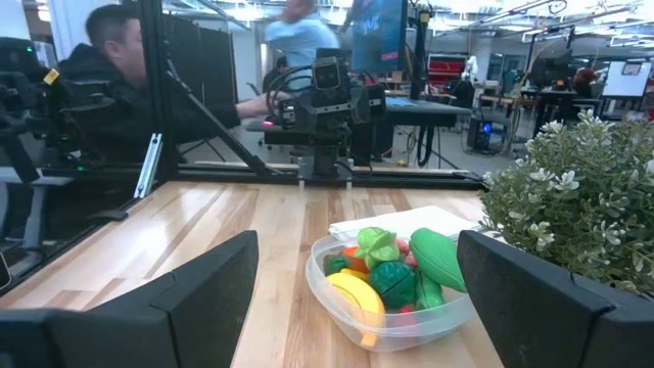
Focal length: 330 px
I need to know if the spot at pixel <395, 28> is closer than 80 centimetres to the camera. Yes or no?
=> no
